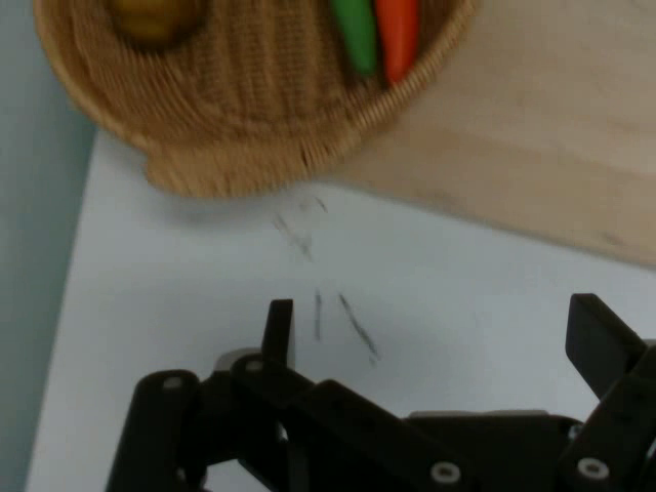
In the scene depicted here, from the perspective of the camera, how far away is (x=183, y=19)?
0.380 metres

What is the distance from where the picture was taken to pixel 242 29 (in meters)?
0.394

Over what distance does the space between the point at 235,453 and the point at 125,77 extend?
0.992 feet

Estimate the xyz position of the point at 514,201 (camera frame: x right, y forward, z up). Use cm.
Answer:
(10.5, 35.3, 2.5)

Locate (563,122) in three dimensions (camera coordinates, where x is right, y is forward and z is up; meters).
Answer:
(0.133, 0.355, 0.070)

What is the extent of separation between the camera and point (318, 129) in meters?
0.366

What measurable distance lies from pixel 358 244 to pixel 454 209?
0.197ft

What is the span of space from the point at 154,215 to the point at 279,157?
0.116 m

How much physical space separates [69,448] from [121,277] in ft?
0.353

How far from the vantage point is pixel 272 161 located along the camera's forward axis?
0.330 metres

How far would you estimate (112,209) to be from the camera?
1.338 feet

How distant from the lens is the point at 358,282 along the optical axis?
366 millimetres

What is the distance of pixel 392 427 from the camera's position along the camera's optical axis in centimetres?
10.6

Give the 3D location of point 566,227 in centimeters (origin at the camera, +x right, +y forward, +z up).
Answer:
(13.2, 34.6, 1.0)

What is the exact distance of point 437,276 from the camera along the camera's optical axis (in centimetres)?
35.9

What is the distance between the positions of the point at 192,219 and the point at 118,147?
3.00 inches

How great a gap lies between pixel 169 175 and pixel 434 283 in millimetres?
159

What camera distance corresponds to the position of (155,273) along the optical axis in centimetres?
39.2
